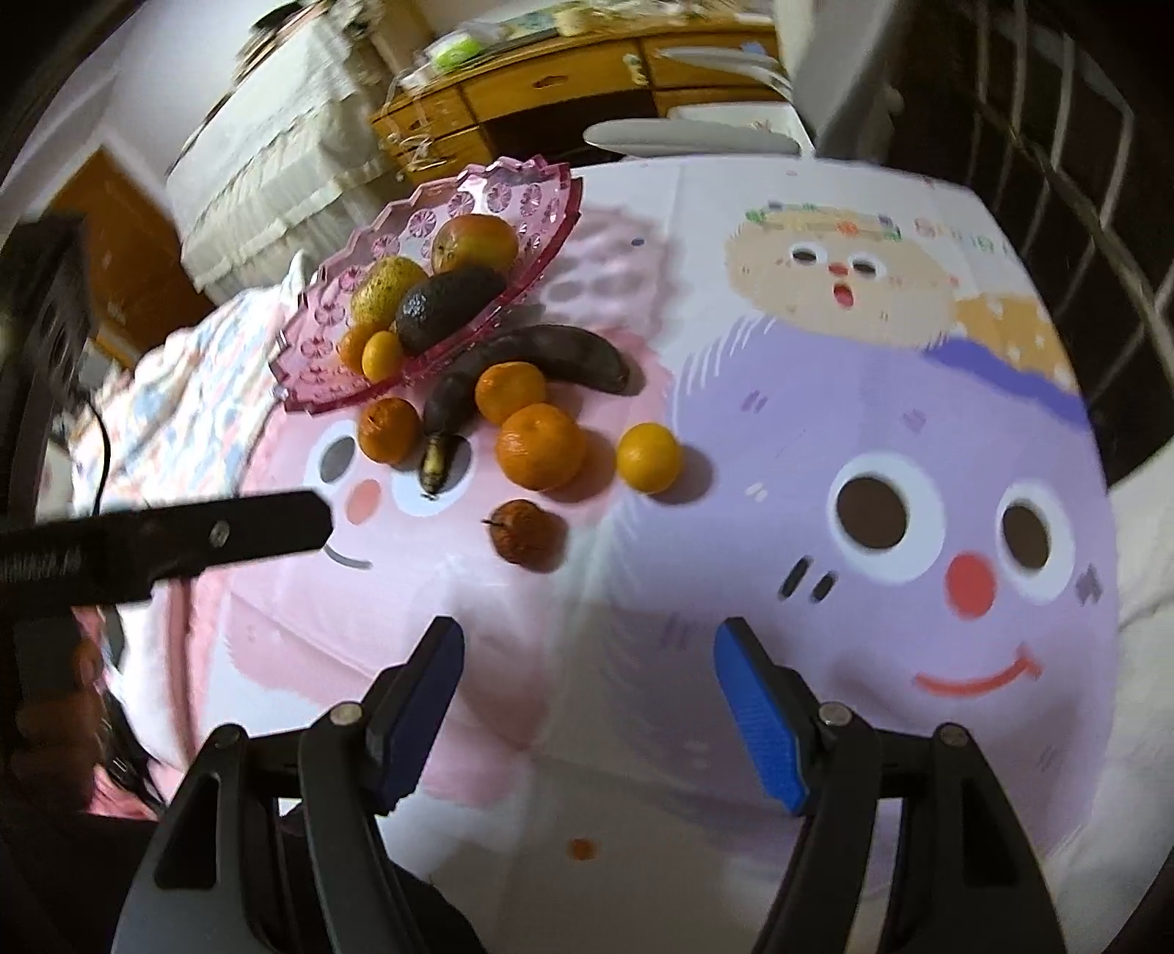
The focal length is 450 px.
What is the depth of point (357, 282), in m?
0.344
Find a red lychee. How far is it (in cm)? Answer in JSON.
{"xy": [523, 531], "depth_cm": 21.4}
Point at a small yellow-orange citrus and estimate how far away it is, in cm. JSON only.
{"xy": [648, 456], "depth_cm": 20.4}
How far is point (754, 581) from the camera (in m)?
0.195
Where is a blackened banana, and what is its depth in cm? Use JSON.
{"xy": [513, 352], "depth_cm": 25.6}
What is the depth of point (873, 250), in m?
0.244
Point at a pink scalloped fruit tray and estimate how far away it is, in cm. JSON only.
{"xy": [543, 191], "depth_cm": 28.8}
